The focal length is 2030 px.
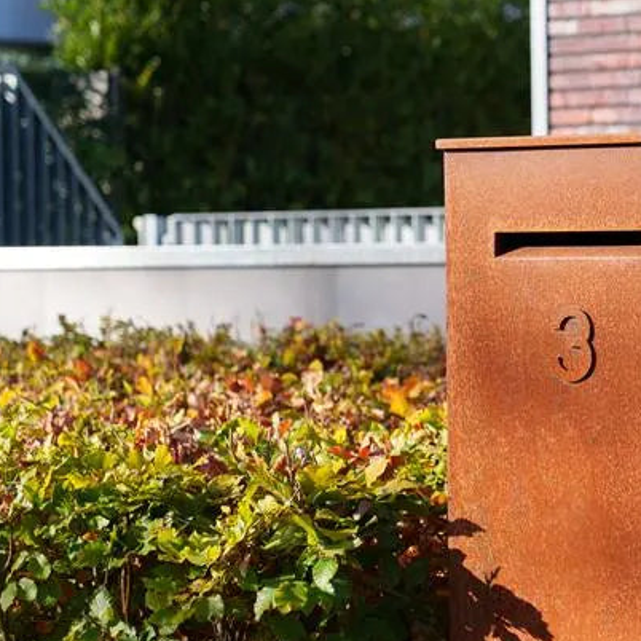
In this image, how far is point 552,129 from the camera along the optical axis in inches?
457

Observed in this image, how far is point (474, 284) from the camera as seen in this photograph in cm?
444

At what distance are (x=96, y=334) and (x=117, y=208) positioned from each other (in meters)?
7.20

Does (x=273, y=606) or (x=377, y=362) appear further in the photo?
(x=377, y=362)

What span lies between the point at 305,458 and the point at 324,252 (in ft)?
19.8

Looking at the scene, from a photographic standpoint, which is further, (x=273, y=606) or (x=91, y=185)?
(x=91, y=185)

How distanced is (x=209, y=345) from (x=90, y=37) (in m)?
10.3

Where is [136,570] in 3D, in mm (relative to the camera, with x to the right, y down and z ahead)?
(-430, 582, 4722)

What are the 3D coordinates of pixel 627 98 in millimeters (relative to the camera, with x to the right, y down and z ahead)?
(1697, -1229, 11263)

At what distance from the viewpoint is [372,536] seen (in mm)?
4633

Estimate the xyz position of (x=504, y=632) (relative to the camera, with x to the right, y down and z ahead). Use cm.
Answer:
(40, 67, 436)

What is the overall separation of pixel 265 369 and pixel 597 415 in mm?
3414

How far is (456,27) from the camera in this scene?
64.5 ft

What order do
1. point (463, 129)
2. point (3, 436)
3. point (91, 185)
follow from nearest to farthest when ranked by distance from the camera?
point (3, 436) → point (91, 185) → point (463, 129)

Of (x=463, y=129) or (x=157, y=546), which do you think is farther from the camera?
(x=463, y=129)

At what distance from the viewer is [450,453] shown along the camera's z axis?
176 inches

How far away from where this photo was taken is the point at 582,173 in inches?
169

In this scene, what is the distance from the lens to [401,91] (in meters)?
19.5

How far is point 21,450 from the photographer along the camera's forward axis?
503cm

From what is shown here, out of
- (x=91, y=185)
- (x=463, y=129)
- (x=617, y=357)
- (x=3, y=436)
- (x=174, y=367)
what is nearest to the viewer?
(x=617, y=357)

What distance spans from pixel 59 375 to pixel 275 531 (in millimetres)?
3118

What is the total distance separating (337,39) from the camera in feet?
63.5

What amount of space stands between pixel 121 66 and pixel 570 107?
7.67 metres
